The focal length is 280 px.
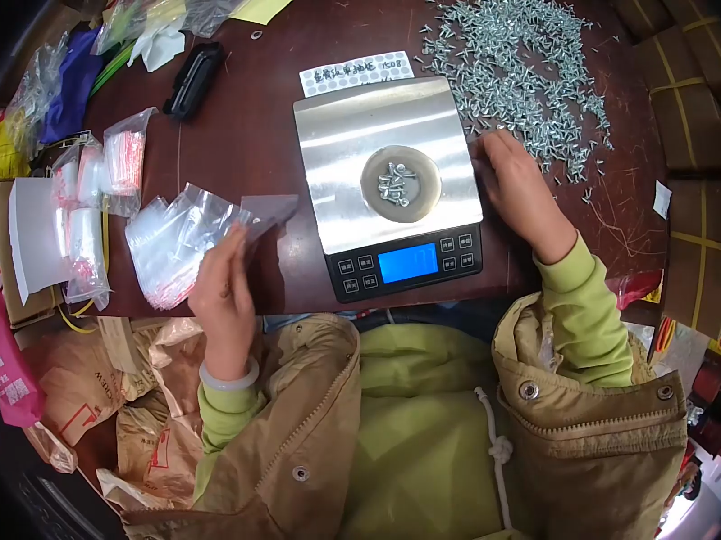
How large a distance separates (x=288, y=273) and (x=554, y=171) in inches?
13.66

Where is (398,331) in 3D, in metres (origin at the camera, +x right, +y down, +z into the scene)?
(0.043, 0.070, 0.306)

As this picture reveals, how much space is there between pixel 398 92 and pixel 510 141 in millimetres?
650

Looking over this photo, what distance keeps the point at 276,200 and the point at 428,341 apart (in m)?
0.233

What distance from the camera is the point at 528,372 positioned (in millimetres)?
156

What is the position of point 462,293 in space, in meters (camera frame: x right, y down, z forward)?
(0.117, 0.027, 0.304)

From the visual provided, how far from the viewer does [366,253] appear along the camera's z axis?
10.90 inches

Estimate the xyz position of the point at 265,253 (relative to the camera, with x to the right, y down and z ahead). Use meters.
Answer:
(-0.107, -0.018, 0.301)

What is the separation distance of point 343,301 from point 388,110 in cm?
76.9

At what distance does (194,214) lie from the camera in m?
0.289

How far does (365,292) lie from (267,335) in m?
0.212

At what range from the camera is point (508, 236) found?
0.290 metres

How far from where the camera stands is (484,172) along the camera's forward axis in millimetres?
250

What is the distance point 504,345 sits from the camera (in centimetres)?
20.7

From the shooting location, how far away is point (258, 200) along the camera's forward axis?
0.287m

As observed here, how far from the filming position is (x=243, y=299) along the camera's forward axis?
0.241 m

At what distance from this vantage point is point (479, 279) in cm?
29.7

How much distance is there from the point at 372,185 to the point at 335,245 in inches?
2.62
